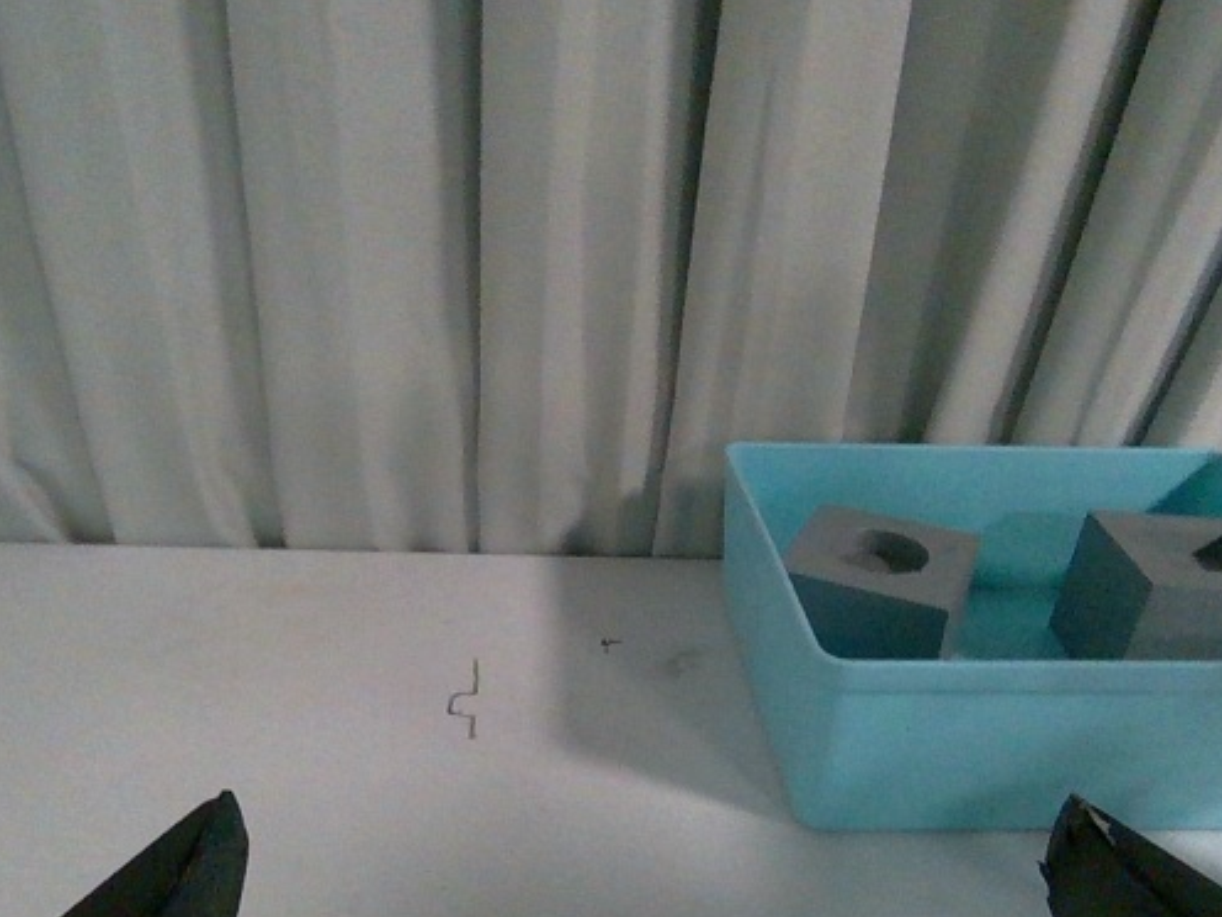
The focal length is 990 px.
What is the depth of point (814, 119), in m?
0.505
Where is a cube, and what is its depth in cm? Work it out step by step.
Pixel: (878, 580)
Edges: (789, 570), (963, 607)
Size in pixels = √((963 - 789)² + (607 - 570)²) = 178 px
Real size ≈ 8.4 cm
Depth = focal length · real size / size in pixels = 990 · 8.4 / 178 = 46.7 cm
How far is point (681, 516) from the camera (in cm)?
65.5
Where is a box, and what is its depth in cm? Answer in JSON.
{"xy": [976, 740], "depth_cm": 42.0}
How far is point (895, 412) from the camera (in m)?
0.628
